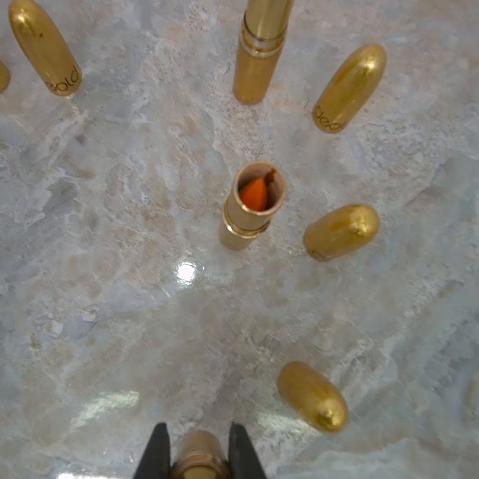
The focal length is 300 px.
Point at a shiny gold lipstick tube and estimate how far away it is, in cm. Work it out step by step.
Location: (42, 43)
Edge pixels: (26, 56), (61, 35)
Size in pixels = sqrt((61 - 26)**2 + (56 - 35)**2) = 41 px
Actual size ~ 1.8 cm
Depth = focal length * actual size / size in pixels = 300 * 1.8 / 41 = 13.2 cm
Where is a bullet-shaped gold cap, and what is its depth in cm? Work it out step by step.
Location: (349, 90)
Edge pixels: (334, 75), (366, 99)
Size in pixels = sqrt((366 - 334)**2 + (99 - 75)**2) = 40 px
Actual size ~ 1.8 cm
Depth = focal length * actual size / size in pixels = 300 * 1.8 / 40 = 13.5 cm
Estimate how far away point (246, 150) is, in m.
0.16
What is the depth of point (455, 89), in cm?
16.2
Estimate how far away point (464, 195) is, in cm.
15.6
